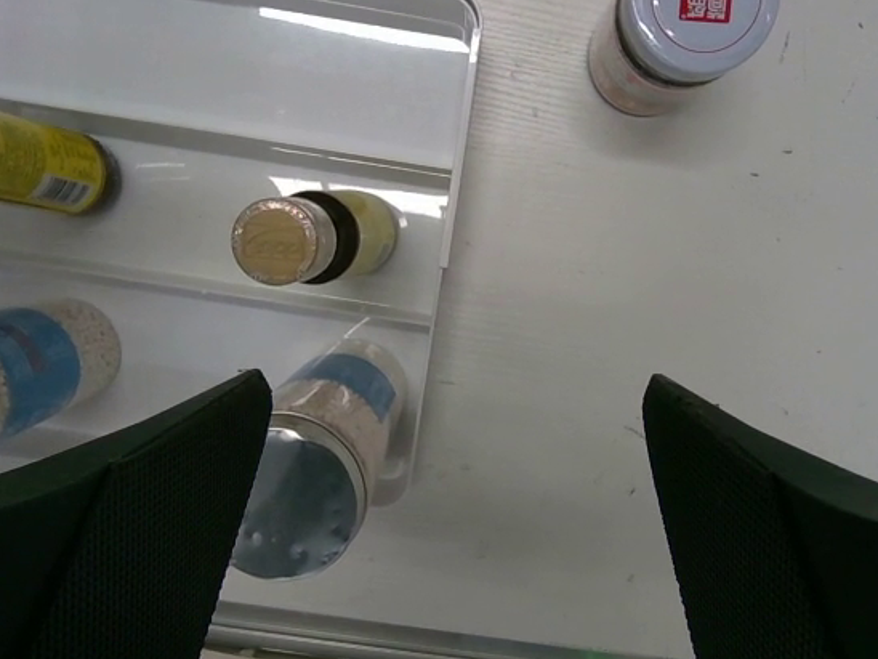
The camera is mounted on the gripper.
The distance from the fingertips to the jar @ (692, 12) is 7.6 inches.
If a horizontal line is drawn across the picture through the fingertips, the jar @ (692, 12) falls above it.
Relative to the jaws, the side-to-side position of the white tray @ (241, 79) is 4.9 inches left.
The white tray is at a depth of 13.2 inches.
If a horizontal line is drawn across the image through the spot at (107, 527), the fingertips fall above it.
